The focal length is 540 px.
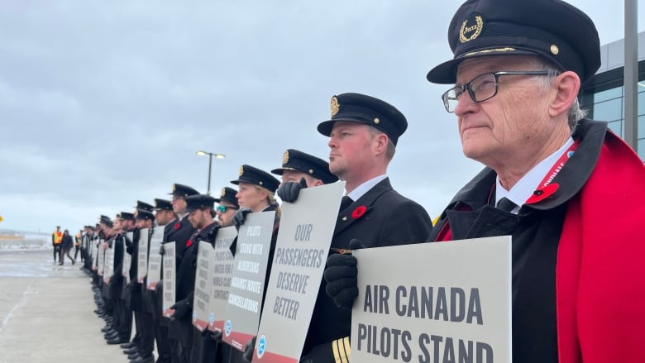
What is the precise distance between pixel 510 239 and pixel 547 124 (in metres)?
0.52

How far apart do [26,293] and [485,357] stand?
17774mm

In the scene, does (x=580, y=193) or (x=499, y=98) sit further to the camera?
(x=499, y=98)

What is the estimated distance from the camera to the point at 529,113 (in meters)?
1.55

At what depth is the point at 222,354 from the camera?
416 centimetres

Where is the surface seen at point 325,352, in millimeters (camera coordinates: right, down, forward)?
(13, 759, 2402)

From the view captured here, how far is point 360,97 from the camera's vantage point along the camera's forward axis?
3150 mm

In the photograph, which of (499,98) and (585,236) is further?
(499,98)

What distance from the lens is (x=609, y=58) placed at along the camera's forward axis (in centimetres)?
2083

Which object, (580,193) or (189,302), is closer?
(580,193)

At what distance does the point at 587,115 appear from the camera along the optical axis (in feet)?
5.89

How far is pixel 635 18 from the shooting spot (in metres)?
6.02

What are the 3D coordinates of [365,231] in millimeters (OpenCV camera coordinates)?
(215, 254, 2734)

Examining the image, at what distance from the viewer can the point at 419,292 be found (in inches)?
59.2

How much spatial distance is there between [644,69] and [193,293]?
66.8 feet

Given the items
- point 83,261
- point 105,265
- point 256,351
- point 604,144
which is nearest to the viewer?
point 604,144

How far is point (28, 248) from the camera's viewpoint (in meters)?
58.1

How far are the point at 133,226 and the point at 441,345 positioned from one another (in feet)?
41.5

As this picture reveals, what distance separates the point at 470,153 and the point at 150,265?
5.95 metres

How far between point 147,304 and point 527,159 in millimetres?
6840

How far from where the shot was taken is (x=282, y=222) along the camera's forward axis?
2.84 meters

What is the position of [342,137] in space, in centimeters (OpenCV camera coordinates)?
(12, -26, 319)

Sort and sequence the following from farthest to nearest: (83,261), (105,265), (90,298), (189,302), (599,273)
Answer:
(83,261)
(90,298)
(105,265)
(189,302)
(599,273)
